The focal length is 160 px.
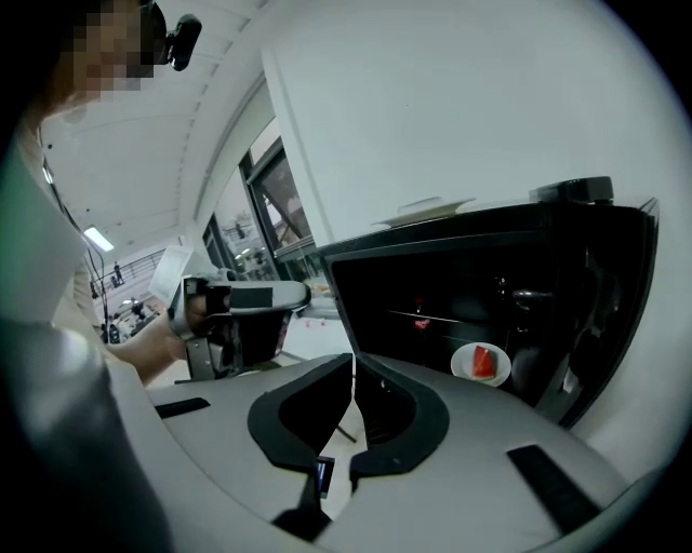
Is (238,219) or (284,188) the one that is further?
(238,219)

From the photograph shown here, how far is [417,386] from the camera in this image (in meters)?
0.065

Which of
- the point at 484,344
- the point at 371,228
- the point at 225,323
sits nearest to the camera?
the point at 225,323

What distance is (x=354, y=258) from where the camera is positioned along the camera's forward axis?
9.85 inches

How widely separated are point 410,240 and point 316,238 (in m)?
0.658

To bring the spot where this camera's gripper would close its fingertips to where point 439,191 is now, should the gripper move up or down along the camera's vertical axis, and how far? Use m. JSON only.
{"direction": "up", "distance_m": 0.318}

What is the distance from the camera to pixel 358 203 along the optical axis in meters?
0.615

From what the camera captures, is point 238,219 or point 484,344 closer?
point 484,344

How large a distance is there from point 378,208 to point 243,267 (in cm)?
226.6

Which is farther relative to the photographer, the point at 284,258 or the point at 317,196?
the point at 284,258

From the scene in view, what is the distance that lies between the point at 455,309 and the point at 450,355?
170mm

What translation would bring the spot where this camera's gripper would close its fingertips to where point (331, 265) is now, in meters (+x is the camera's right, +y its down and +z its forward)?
(-0.036, -0.075, 0.199)

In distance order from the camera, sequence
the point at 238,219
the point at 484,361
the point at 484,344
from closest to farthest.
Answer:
the point at 484,361 < the point at 484,344 < the point at 238,219

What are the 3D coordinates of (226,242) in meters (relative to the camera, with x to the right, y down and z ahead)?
(-1.966, -0.526, 2.118)

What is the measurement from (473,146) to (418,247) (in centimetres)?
46.4

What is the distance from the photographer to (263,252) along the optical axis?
162.6 cm

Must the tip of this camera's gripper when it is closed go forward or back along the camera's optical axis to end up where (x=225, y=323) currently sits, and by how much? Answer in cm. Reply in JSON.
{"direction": "forward", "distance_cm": 4.2}

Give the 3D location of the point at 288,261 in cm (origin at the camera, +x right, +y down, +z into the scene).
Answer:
(-63.9, -14.2, 151.0)

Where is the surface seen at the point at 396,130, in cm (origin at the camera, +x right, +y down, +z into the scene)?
(13.9, -48.8, 42.8)

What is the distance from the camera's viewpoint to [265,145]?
1.043 meters

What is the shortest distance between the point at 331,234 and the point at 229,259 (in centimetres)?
248.4

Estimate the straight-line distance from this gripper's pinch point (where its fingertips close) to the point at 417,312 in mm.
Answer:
401

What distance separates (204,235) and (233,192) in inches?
75.91

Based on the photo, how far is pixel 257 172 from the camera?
1.176 meters

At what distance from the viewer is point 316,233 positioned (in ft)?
2.483

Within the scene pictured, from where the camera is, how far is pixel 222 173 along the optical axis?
4.628 feet

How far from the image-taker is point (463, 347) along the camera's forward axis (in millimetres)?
385
